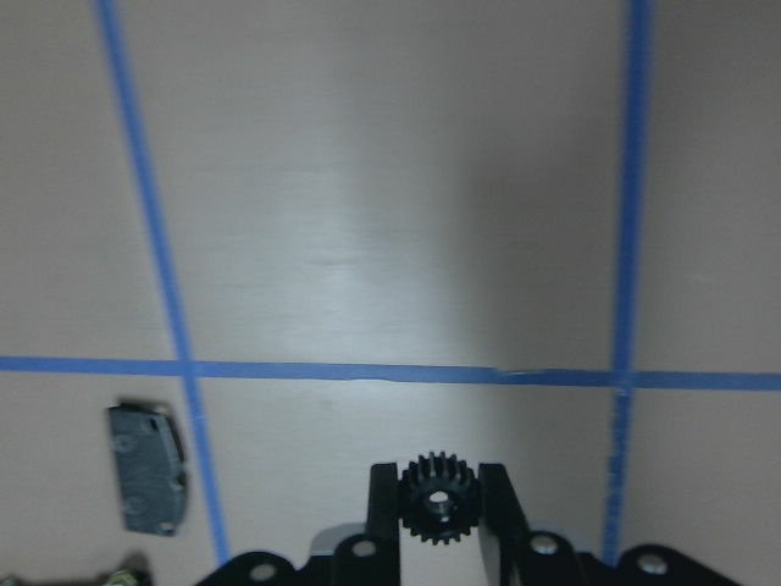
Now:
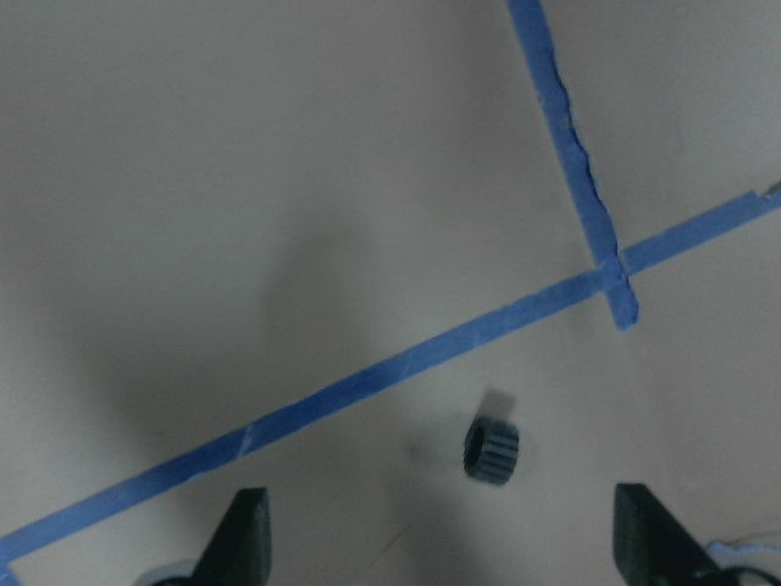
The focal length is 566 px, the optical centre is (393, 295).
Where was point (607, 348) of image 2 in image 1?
out of view
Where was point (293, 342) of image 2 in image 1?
out of view
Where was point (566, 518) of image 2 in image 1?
out of view
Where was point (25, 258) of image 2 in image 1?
[717, 202]
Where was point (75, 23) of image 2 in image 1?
out of view
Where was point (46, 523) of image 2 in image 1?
[604, 372]
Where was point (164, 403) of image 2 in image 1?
[732, 329]
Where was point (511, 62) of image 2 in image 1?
out of view
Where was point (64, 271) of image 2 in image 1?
[734, 220]
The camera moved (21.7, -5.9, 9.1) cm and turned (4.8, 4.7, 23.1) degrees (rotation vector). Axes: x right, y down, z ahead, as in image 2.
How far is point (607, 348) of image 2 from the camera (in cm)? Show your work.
Same point in image 1: out of view, so can't triangulate
Depth by eye ~ 20.2 cm
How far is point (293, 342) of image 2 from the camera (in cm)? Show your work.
Same point in image 1: out of view, so can't triangulate
Depth by eye ~ 19.1 cm
